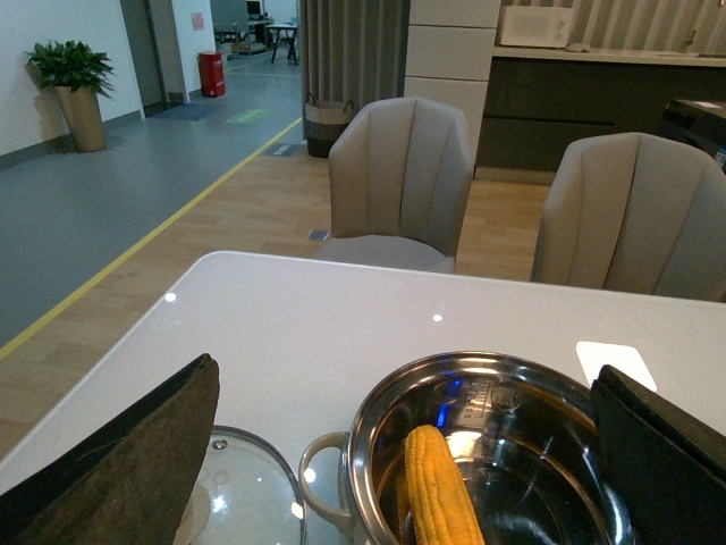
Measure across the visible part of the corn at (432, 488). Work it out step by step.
Real size ≈ 4.3 cm
Edge pixels: (408, 494), (464, 482)
Size in the image = √((464 - 408)² + (494 - 482)²) = 57 px
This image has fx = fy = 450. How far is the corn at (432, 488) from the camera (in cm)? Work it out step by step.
Distance from the camera = focal length × real size / size in the image = 450 × 4.3 / 57 = 33.9 cm
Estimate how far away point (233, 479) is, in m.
0.459
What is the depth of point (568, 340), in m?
0.690
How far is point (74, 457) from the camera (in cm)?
6.7
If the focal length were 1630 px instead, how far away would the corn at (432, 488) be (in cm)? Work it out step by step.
Distance from the camera = focal length × real size / size in the image = 1630 × 4.3 / 57 = 123.0 cm
